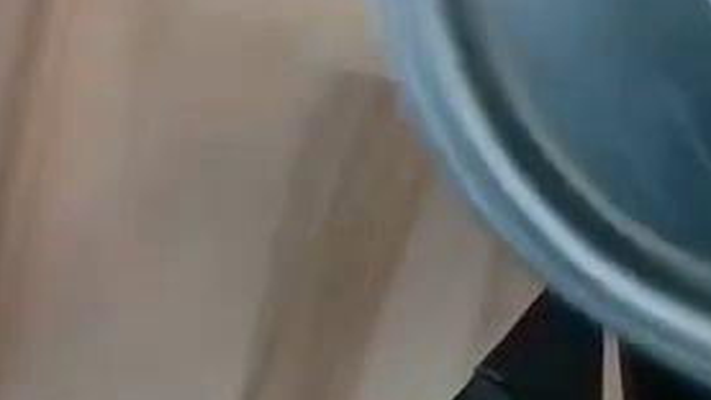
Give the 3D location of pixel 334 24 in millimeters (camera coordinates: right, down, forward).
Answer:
(-4, -36, 171)

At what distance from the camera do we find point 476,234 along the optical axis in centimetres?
17.1

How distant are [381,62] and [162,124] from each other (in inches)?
1.79

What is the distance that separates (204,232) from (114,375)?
3.5cm

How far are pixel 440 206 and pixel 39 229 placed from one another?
8.1cm

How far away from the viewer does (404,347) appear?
0.17 meters

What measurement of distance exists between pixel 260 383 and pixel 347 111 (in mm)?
59

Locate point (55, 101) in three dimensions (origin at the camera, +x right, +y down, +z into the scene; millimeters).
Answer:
(-58, -20, 181)

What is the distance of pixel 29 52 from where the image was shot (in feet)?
0.59

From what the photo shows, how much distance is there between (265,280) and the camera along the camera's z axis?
178mm

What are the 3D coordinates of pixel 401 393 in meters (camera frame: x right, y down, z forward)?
(0.010, 0.040, 0.176)

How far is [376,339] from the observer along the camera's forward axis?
0.18 meters

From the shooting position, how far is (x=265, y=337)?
0.588ft

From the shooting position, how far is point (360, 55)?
171 mm

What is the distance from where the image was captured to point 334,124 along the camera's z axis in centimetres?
17.3

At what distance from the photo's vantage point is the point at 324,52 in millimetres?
172
